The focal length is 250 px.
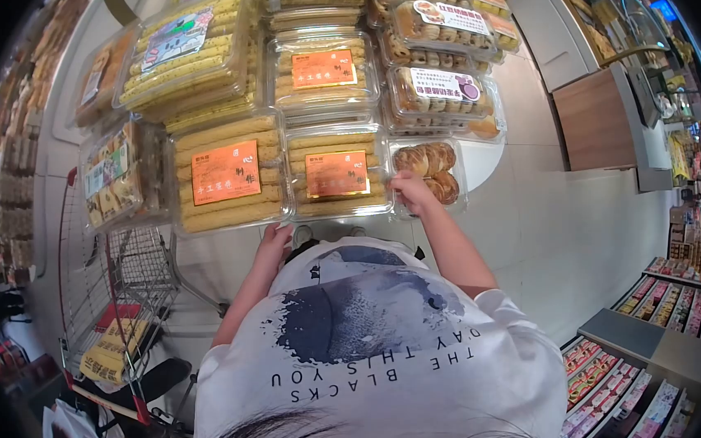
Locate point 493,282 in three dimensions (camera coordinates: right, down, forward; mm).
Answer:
(249, 110, 381)

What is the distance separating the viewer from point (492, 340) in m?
0.187

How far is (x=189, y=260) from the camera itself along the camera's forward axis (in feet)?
4.049

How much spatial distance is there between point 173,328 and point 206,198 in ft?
4.660

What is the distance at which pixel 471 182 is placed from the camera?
0.734 metres

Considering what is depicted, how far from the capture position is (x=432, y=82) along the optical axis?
407mm

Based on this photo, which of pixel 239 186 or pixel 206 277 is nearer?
pixel 239 186

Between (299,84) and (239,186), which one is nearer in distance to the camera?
(239,186)

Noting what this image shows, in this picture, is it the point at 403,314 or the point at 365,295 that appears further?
the point at 365,295

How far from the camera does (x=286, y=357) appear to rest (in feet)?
0.659

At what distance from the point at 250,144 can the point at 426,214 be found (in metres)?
0.341

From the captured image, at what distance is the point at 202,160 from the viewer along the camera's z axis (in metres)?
0.372

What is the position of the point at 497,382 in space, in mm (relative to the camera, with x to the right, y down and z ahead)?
(126, 140, 156)

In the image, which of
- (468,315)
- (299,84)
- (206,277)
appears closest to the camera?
(468,315)

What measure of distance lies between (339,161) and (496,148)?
55.5 cm

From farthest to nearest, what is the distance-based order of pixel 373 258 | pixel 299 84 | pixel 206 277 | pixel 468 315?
pixel 206 277
pixel 299 84
pixel 373 258
pixel 468 315

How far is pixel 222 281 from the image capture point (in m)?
1.230

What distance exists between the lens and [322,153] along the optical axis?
520 mm

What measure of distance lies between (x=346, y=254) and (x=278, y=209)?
0.137m

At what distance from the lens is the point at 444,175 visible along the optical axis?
65.4 centimetres

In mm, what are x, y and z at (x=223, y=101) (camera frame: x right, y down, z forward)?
(-226, -211, 375)

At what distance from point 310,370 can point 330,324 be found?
2.01 inches

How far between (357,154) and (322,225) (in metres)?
0.827
